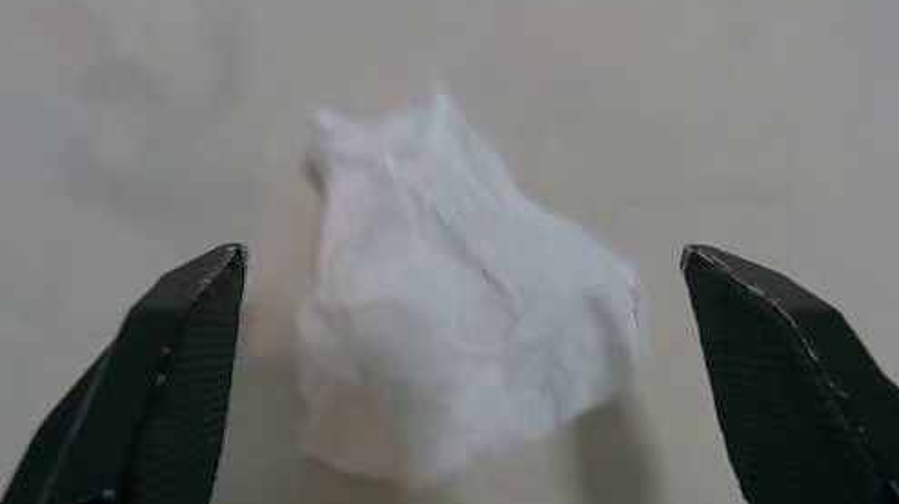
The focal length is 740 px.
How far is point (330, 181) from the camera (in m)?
0.167
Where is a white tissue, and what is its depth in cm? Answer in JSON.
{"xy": [466, 322], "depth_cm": 14.5}
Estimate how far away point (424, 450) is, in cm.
13.5
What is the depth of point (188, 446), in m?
0.080
